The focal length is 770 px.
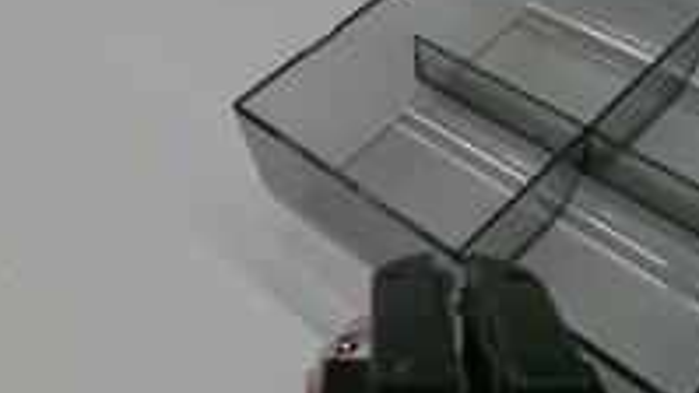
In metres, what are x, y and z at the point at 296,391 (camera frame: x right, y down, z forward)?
(-0.013, 0.048, 0.186)

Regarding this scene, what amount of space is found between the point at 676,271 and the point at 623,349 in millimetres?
25

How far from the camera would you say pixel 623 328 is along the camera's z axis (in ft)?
0.594

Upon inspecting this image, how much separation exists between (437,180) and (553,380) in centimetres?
15.0

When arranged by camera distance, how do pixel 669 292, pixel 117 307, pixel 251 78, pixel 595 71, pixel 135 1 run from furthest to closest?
pixel 135 1 → pixel 251 78 → pixel 595 71 → pixel 117 307 → pixel 669 292

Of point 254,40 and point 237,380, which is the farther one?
point 254,40

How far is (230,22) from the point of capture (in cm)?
28.0

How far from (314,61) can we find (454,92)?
0.050 meters

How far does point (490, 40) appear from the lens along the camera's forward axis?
25.0 centimetres

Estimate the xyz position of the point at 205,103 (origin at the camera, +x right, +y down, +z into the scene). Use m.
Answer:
(-0.047, -0.030, 0.256)

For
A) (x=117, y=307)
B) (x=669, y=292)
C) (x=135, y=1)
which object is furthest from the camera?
(x=135, y=1)

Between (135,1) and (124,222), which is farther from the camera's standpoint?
(135,1)

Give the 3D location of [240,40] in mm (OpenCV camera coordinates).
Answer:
(-38, -54, 273)

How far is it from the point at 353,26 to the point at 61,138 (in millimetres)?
114

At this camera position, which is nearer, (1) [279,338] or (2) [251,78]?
(1) [279,338]

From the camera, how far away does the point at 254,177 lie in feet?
0.763

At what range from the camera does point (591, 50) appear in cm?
24.1

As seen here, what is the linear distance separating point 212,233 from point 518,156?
0.297 ft

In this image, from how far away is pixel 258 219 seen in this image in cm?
22.2

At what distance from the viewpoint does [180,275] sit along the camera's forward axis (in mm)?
214

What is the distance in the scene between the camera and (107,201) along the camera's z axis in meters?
0.236

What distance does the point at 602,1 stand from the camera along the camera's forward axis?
24.4 cm

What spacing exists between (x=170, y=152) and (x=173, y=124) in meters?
0.012
